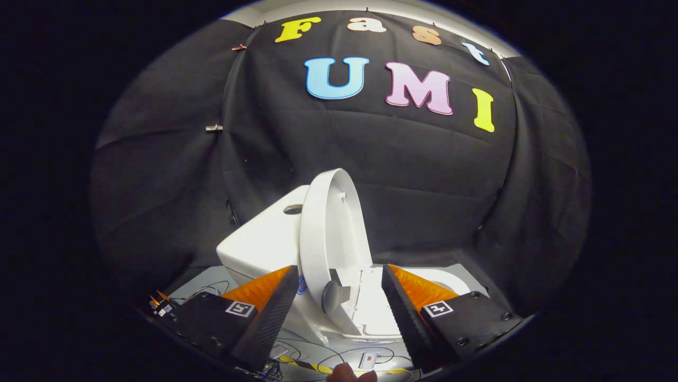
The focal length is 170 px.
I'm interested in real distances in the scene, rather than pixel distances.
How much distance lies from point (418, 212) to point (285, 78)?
3.696ft

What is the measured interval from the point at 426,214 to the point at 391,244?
11.79 inches

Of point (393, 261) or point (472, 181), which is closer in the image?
point (472, 181)

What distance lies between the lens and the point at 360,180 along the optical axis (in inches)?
33.84

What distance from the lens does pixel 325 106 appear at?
2.412ft

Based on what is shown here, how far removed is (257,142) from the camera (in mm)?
861

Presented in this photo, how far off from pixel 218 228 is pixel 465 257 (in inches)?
73.46

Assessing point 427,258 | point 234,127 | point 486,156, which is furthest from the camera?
point 427,258

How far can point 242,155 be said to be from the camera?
0.919 meters

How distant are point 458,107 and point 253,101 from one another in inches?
44.60

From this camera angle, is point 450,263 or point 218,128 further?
point 450,263

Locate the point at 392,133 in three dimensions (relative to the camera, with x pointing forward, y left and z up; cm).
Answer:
(74.9, -22.9, 34.8)

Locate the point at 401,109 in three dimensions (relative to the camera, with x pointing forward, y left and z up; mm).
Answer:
(695, -277, 484)

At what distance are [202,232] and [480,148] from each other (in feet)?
5.988

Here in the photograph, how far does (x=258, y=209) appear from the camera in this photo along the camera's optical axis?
3.575ft

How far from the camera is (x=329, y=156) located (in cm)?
83.6

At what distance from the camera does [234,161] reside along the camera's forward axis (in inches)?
36.76

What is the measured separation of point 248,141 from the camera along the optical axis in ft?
2.815

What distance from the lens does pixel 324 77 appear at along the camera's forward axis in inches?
26.34

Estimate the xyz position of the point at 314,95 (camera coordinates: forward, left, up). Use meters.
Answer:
(0.717, 0.147, 0.586)

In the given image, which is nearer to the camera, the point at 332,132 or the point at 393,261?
the point at 332,132

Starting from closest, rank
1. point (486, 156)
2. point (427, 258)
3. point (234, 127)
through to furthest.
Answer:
point (486, 156) → point (234, 127) → point (427, 258)

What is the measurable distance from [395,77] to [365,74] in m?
0.149
